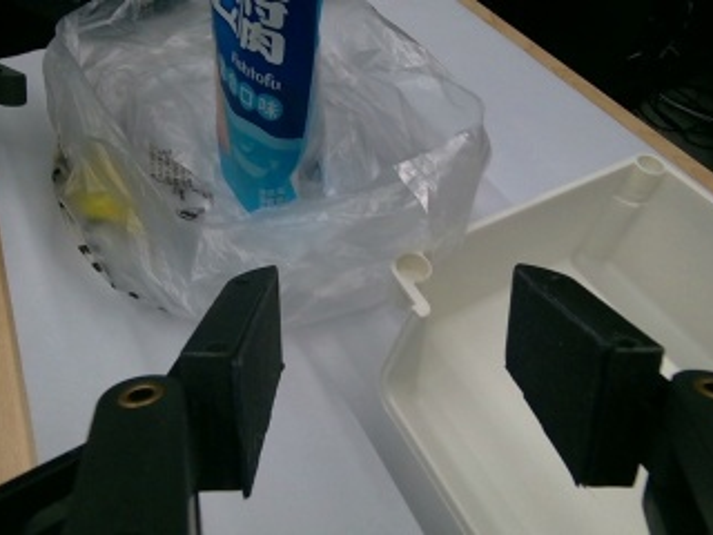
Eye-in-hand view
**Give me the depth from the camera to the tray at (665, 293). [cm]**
30.5 centimeters

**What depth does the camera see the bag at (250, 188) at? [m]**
0.322 meters

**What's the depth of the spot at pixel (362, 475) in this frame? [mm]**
246 millimeters

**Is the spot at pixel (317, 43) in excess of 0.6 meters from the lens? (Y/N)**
N

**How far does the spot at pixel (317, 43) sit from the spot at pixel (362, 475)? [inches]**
8.5 inches

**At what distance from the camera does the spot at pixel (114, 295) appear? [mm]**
293 millimeters

